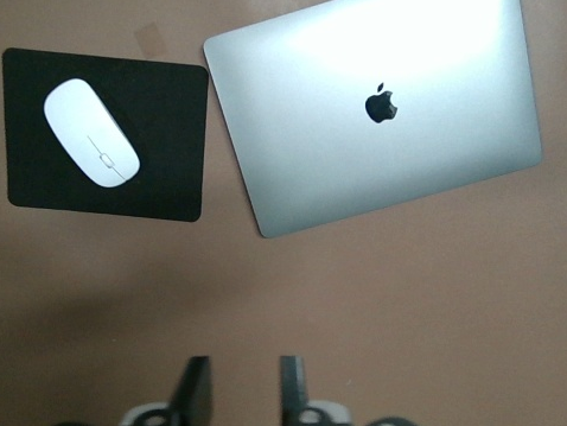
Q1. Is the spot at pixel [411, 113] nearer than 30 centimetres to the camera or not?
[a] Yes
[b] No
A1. b

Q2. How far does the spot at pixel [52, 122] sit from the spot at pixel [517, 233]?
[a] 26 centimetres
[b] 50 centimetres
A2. b

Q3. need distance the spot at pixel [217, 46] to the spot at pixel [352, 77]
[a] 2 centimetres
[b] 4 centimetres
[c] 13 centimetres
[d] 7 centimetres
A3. c

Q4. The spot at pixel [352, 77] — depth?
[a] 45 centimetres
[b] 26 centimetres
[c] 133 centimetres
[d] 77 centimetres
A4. a

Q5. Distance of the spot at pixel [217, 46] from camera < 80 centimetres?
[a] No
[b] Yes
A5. b

